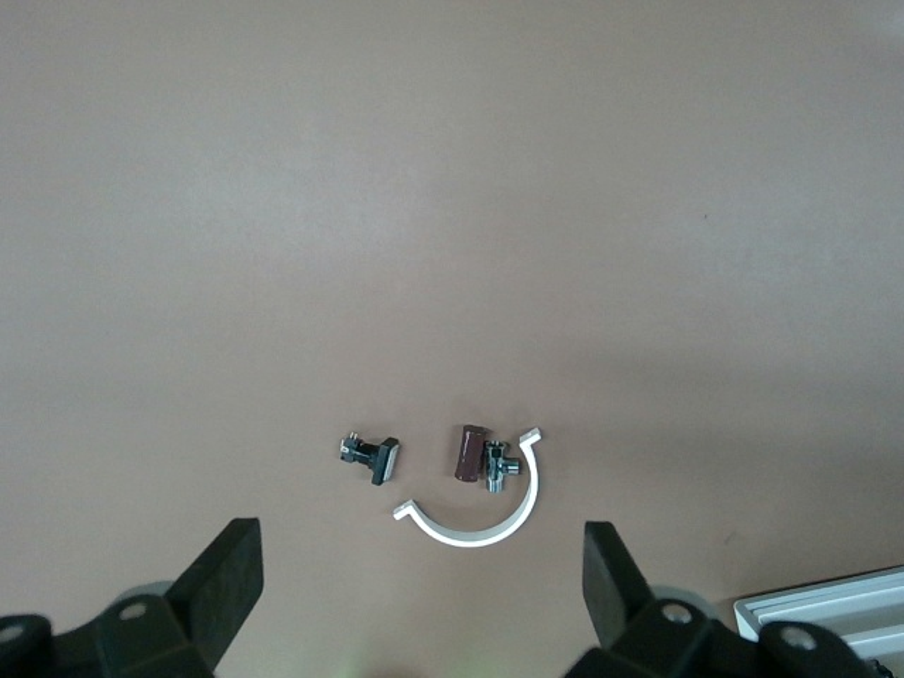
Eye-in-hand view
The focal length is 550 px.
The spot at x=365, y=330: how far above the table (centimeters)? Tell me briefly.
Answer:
Its height is 0.0cm.
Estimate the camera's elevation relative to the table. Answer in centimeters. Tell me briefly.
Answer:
The camera is at 63.3cm.
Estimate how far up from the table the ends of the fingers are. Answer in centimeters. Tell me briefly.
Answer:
The tips are 47.9cm up.
